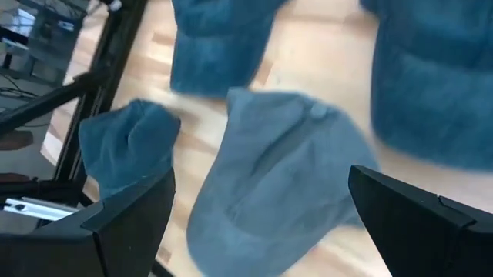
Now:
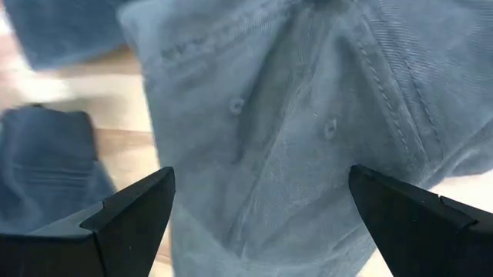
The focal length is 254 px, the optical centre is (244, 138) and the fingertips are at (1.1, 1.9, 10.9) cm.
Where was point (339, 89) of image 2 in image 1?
[303, 159]
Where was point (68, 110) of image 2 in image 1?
[173, 114]
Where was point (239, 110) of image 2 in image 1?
[265, 153]
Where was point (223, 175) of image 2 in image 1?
[240, 180]
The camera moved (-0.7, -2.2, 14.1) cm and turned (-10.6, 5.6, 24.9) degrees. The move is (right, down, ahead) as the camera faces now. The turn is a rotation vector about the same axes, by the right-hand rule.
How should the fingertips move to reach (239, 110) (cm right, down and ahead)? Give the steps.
In image 1: (265, 153)
Lens distortion: small
Without the rotation = (265, 153) rotated by (10.6, -5.6, -24.9) degrees = (235, 102)
Shift in y = 102 - 110 = -8 px, too small to triangulate
Depth ≈ 12.0 cm
Right of the camera = (x - centre x) · depth / focal length = (239 - 244) · 12.0 / 254 = -0.2 cm
Down from the camera = (y - centre y) · depth / focal length = (110 - 138) · 12.0 / 254 = -1.3 cm
From the fingertips = (right, down, depth) - fingertips = (-0.2, -1.3, 12.0) - (1.1, 1.9, 10.9) = (-1.3, -3.2, 1.1) cm
Would closing now pinch that exact spot? no
